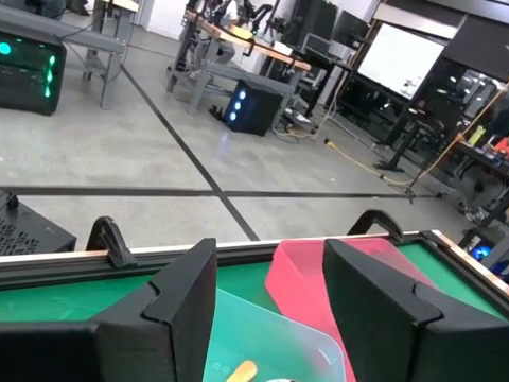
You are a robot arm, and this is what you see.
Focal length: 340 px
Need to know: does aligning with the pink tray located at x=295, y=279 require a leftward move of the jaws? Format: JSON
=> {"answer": false}
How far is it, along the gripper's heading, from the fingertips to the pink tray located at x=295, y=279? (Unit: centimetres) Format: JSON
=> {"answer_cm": 26.6}
